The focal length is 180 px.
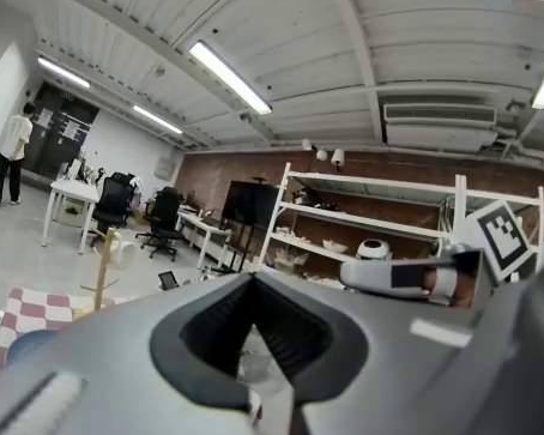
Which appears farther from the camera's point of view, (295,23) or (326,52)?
(326,52)

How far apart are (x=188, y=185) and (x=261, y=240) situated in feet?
10.121

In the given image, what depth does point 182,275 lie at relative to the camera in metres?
2.531

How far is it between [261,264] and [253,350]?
3.779 feet

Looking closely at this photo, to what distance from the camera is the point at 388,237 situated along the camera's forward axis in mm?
2189

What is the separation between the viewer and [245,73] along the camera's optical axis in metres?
1.869

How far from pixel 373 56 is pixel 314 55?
59.9cm

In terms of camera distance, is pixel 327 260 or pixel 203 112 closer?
pixel 327 260

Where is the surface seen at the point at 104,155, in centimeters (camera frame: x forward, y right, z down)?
(346.2, -450.3, -154.5)

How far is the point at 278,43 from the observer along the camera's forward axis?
4.403ft

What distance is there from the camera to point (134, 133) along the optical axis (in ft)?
12.939

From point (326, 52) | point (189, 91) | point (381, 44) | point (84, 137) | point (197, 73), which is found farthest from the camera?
point (84, 137)

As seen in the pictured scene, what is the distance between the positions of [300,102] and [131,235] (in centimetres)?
394.6

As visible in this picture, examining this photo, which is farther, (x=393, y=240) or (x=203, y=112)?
(x=203, y=112)

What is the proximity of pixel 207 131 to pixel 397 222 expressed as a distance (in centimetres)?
438.9

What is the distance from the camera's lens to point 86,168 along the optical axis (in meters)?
2.605

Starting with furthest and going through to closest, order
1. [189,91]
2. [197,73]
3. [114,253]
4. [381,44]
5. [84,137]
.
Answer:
1. [84,137]
2. [189,91]
3. [197,73]
4. [381,44]
5. [114,253]

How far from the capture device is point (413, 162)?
6.943ft

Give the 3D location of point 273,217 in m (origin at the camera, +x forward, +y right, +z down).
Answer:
(2.411, 0.026, 0.002)

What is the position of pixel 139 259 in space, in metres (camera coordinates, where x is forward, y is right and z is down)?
(2.322, -1.970, 0.708)

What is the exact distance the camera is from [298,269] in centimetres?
236.3

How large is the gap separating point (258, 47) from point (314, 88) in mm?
866

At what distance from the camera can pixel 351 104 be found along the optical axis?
81.16 inches
